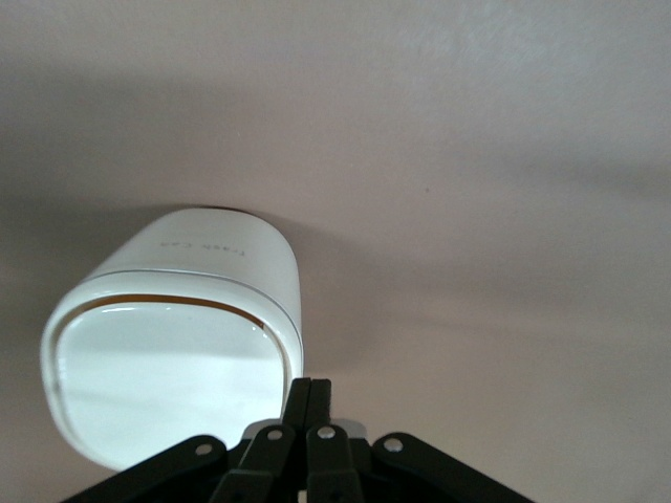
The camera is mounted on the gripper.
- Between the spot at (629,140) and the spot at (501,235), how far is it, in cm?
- about 12.0 centimetres
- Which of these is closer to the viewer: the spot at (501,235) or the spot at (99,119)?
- the spot at (99,119)
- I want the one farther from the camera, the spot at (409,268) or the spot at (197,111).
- the spot at (409,268)
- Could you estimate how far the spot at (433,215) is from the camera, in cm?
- about 32.8 centimetres
